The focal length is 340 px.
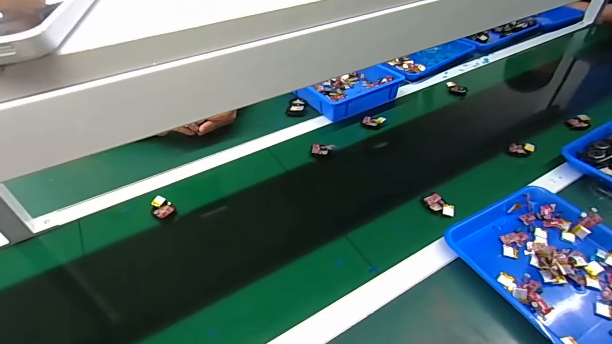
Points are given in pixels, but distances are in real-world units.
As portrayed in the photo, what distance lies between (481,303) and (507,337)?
0.163ft

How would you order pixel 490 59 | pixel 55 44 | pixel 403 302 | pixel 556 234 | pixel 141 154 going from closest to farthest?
pixel 55 44, pixel 403 302, pixel 556 234, pixel 141 154, pixel 490 59

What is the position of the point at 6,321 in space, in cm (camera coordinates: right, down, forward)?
(-60.3, 30.1, 65.7)

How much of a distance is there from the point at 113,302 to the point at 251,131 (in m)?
0.554

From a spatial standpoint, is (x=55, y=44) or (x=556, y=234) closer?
(x=55, y=44)

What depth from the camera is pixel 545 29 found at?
129.5 centimetres

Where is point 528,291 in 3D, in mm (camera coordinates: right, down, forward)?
(322, 173, 494)

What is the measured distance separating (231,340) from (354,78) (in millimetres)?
800

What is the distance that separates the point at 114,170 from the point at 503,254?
0.776 metres

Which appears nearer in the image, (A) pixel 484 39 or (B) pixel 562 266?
(B) pixel 562 266

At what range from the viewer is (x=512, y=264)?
536 millimetres

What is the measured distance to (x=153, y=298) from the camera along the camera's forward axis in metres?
0.873

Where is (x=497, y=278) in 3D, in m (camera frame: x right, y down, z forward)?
(0.289, 0.162, 0.516)

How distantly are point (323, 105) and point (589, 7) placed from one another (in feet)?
3.967

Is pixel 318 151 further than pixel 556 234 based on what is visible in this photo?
Yes

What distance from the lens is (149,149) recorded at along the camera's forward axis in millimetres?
768

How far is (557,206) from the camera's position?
0.605m

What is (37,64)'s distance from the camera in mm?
160

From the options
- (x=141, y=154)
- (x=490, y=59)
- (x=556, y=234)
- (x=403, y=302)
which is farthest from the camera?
(x=490, y=59)

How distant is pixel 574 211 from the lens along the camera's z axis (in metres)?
0.586

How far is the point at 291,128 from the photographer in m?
0.850

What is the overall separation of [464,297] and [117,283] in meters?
0.795

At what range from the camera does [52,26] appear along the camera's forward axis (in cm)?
15.9
